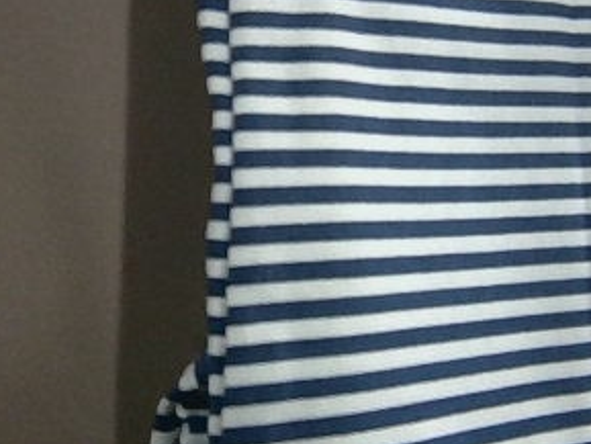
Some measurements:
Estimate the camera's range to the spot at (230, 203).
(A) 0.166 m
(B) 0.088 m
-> A
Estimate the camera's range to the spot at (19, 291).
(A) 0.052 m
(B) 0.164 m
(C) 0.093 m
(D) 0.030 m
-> B
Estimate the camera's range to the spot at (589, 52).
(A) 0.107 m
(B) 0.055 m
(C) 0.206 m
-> C
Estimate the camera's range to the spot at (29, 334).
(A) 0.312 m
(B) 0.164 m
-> B
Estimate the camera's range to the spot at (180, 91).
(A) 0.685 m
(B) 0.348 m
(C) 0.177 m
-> C
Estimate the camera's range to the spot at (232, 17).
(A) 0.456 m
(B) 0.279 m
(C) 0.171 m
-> C
